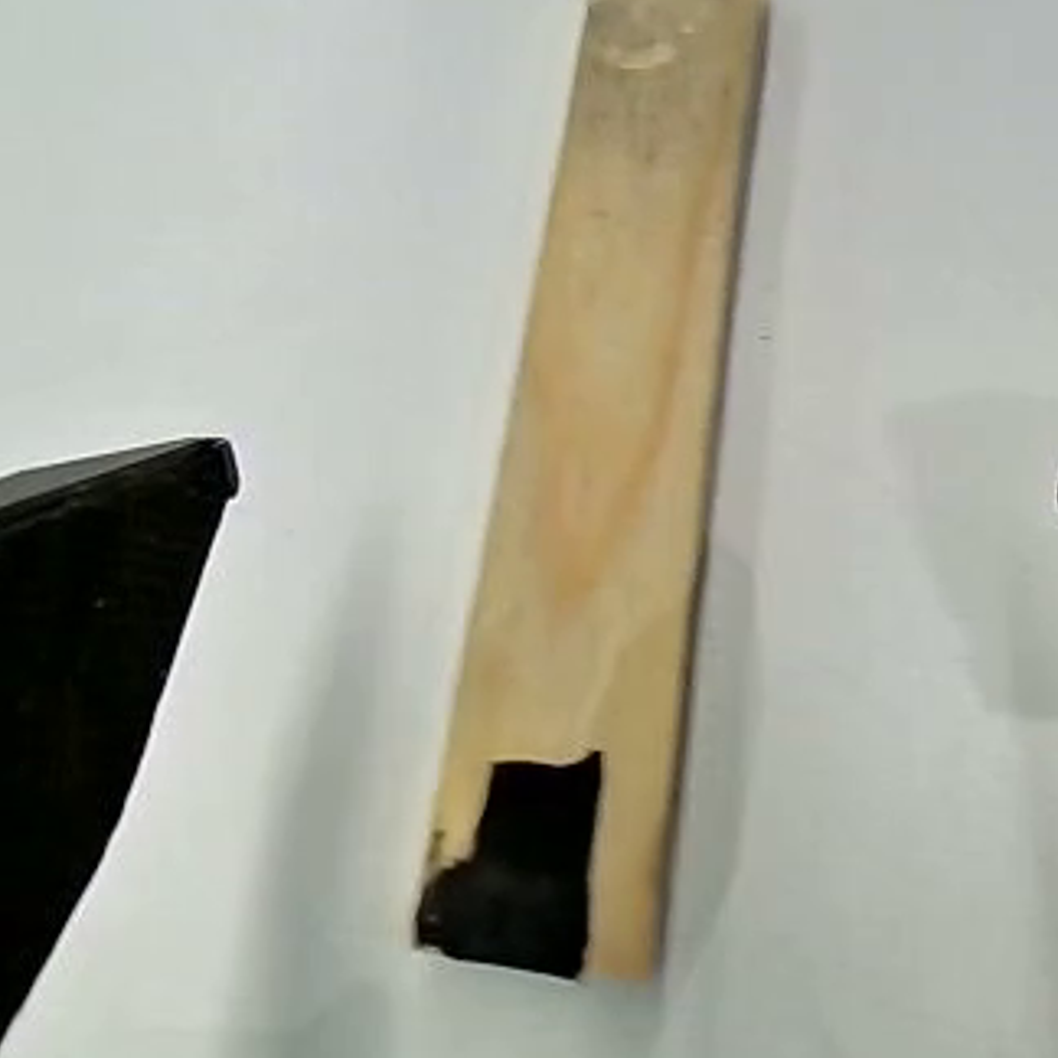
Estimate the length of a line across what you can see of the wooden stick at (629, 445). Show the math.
True span ≈ 2.6 cm
Opposite edges: (511, 429), (708, 457)
Span in the image = sqrt((708 - 511)^2 + (457 - 429)^2) = 199 px
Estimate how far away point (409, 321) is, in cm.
14.7
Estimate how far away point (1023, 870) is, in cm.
13.3
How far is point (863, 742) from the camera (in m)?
0.14
